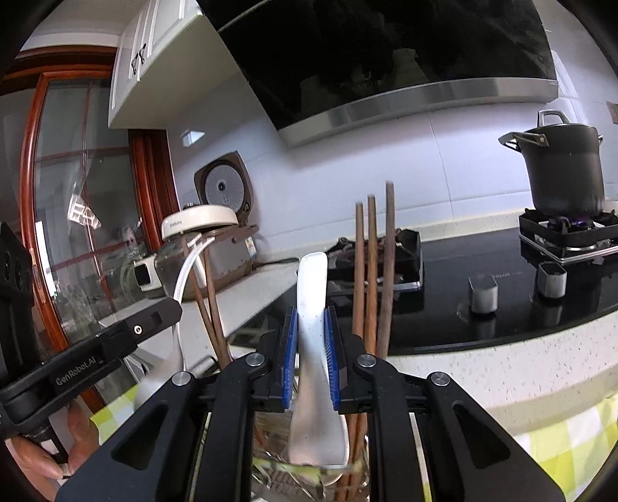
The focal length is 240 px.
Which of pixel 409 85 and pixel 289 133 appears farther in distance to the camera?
pixel 289 133

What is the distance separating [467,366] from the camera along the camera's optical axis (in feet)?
0.515

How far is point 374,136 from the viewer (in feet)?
2.065

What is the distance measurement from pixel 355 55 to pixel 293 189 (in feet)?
1.583

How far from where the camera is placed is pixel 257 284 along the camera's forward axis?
24.72 inches

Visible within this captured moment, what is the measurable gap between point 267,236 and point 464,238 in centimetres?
66.9

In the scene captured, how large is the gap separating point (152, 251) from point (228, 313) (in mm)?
854

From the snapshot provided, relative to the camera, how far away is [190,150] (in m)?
0.949

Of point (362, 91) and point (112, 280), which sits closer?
point (362, 91)

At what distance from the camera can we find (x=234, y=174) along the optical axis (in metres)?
0.794

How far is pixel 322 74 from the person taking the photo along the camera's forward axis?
482 millimetres

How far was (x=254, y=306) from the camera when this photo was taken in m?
0.467

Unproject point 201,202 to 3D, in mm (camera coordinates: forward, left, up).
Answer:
(881, 443, 214)

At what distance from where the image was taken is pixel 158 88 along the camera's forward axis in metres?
0.630

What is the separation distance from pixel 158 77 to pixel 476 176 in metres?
1.137

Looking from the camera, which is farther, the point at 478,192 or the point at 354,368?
the point at 478,192

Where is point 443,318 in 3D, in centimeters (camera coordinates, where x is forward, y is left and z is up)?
(23.6, -15.2, -7.3)

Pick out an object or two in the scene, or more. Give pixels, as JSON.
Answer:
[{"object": "dark pot", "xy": [564, 170]}]
